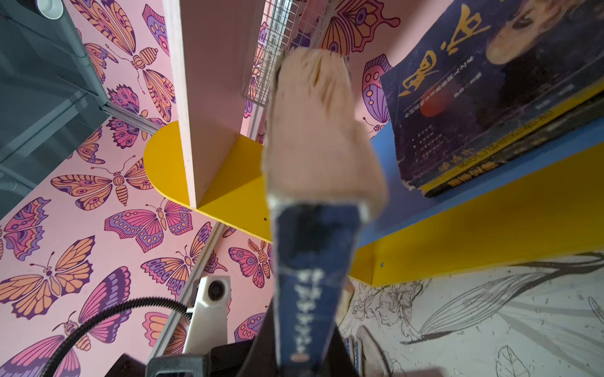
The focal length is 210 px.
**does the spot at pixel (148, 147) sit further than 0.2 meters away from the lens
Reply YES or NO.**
YES

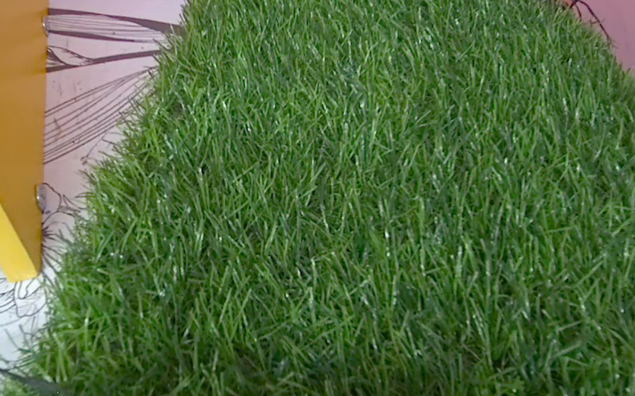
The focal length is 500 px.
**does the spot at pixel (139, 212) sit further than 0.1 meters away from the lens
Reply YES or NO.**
YES

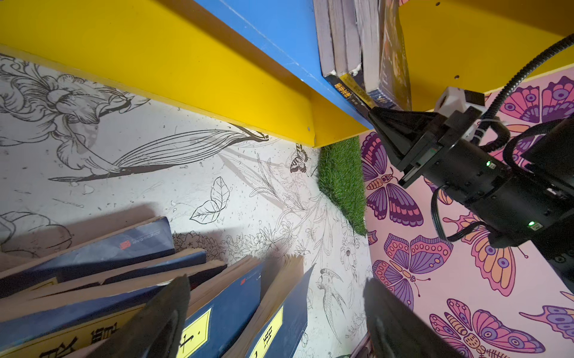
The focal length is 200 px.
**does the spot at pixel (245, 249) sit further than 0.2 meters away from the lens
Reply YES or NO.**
YES

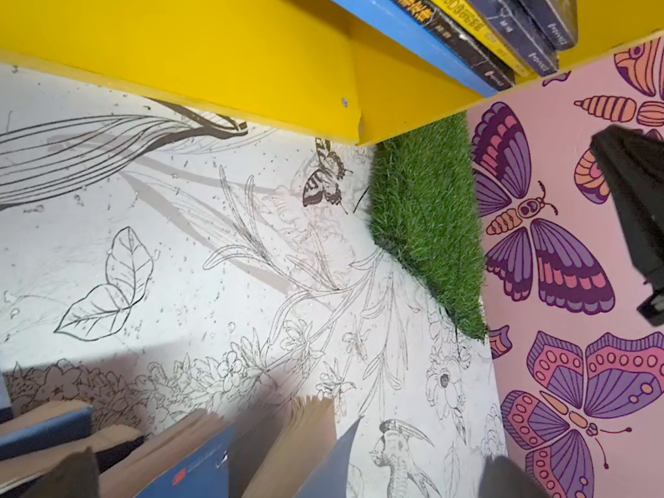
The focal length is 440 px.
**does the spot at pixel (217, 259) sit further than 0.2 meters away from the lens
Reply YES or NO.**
YES

